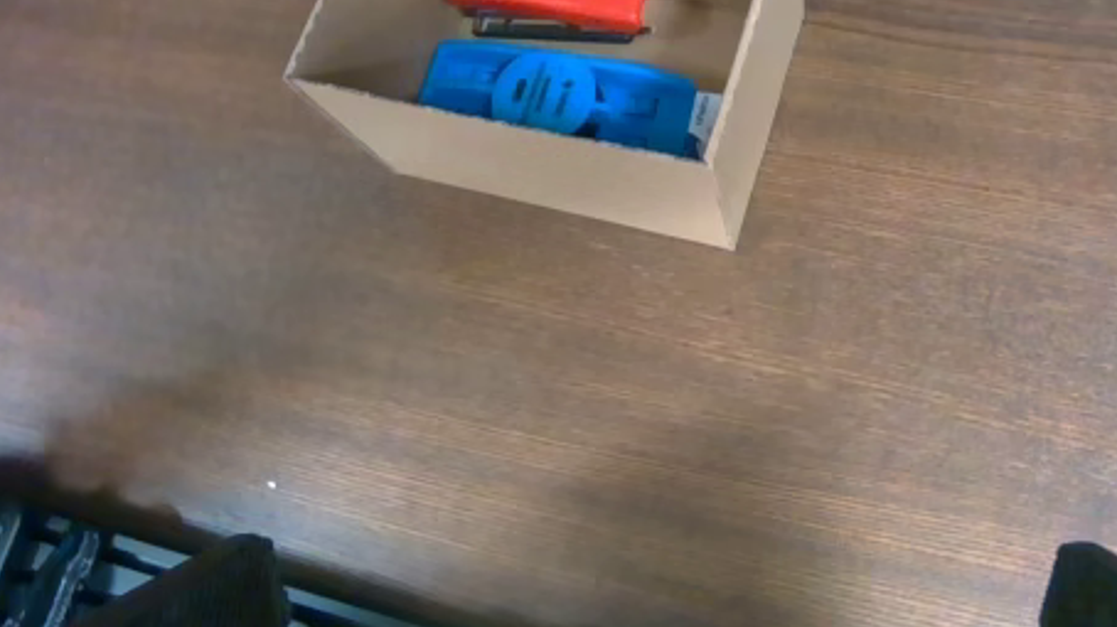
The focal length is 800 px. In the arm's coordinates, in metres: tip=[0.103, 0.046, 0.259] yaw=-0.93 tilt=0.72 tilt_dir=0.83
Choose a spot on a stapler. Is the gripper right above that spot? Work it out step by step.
Stapler: pixel (522, 3)
Going straight down, the gripper lands at: (767, 527)
Error right in the image: about -0.115 m
Error up in the image: about 0.253 m
Image right, in the arm's axes = (cos(yaw), sin(yaw)) = (cos(-0.93), sin(-0.93)) = (0.598, -0.802)
Image up, in the arm's axes = (-sin(yaw), cos(yaw)) = (0.802, 0.598)
Move = error right * image right + error up * image up = -0.115 * (0.598, -0.802) + 0.253 * (0.802, 0.598) = (0.134, 0.244) m
Target = tip + move = (0.103, 0.046) + (0.134, 0.244) = (0.237, 0.290) m
Distance to move = sqrt(0.134^2 + 0.244^2) = 0.278 m
Lined up (within 0.02 m)? 0.278 >= 0.02, so no
